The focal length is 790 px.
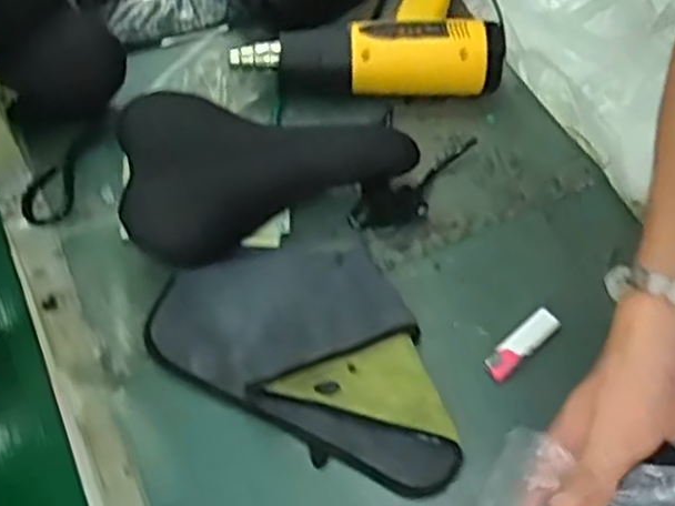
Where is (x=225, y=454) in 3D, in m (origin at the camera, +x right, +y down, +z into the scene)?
(-0.088, 0.159, 0.631)

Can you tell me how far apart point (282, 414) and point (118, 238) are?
23.6 cm

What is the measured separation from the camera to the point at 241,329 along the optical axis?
657 mm

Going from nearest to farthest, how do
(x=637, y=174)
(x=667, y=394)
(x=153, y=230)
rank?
1. (x=667, y=394)
2. (x=153, y=230)
3. (x=637, y=174)

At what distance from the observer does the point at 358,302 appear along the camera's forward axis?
2.208 feet

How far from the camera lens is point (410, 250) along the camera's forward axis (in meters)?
0.728

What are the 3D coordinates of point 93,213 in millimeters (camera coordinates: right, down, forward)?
(-222, -36, 738)

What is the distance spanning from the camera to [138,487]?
2.023 ft

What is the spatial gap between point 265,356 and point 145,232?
0.148 meters

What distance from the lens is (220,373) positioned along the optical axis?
2.124ft

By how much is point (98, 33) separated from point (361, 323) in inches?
15.35

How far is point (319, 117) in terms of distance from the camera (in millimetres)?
806

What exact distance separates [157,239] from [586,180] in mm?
413

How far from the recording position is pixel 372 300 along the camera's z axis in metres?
0.678

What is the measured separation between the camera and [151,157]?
0.682 metres

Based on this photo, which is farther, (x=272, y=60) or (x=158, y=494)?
(x=272, y=60)

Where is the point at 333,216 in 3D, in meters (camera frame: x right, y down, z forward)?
(-0.003, -0.033, 0.738)

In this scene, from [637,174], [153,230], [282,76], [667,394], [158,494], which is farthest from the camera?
[637,174]

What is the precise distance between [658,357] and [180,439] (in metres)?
0.382

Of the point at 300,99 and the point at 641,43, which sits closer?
the point at 300,99

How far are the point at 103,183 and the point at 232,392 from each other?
0.241 metres

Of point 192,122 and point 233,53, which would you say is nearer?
point 192,122

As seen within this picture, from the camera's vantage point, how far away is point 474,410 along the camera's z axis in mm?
644
